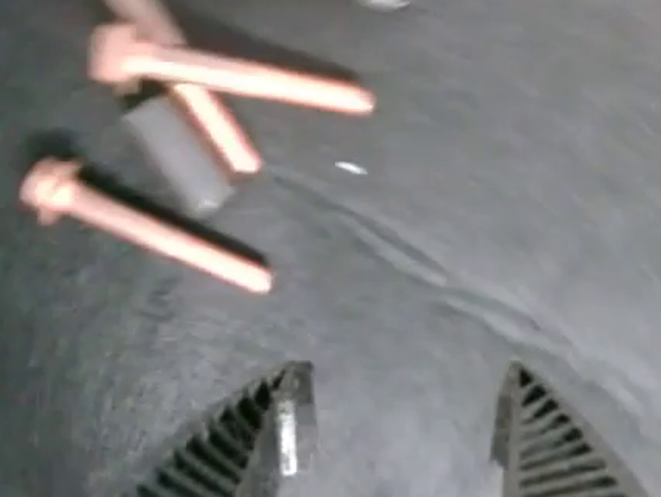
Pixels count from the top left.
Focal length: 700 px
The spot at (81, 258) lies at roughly 23.6 cm from the camera.
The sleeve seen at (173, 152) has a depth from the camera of 21.2 cm.
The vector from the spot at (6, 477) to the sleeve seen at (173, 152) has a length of 13.1 cm.
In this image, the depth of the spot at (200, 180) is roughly 21.4 cm.
